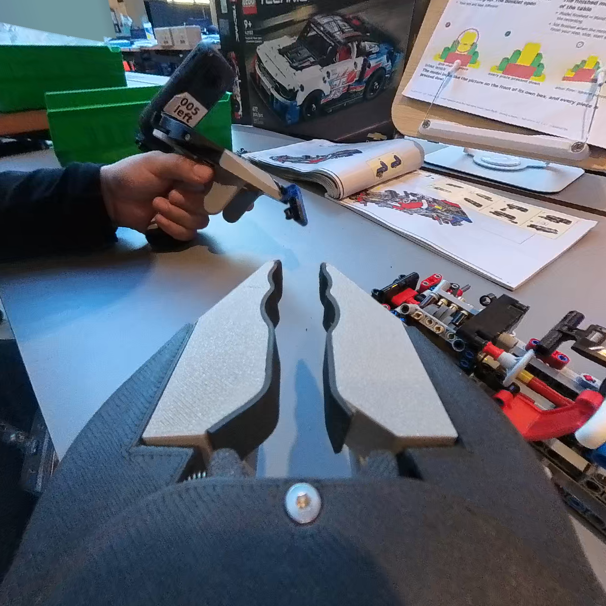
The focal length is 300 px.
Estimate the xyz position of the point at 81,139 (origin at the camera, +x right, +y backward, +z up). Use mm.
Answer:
(-331, -444, 247)

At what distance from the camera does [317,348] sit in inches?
9.05

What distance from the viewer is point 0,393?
28.8 cm

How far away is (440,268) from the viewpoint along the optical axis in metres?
0.304

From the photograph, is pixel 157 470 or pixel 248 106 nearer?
pixel 157 470

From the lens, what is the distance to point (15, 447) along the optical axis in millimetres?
248

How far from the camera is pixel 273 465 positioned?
0.170 meters

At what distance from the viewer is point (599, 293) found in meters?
0.274

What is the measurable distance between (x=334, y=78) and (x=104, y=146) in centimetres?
44.4

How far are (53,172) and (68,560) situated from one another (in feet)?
1.243

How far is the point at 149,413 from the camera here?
2.69 inches

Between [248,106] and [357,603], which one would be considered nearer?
[357,603]

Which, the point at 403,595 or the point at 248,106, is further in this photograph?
the point at 248,106

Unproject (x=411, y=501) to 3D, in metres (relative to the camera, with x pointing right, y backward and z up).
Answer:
(0.018, -0.051, -0.033)

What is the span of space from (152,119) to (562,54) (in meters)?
0.499

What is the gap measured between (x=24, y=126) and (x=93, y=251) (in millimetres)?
508

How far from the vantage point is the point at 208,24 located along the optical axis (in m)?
3.825

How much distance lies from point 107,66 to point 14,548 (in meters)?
0.875

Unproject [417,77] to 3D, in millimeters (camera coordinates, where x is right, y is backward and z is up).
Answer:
(181, -465, 356)

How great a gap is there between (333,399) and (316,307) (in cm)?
19.1

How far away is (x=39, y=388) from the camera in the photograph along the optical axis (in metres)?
0.206
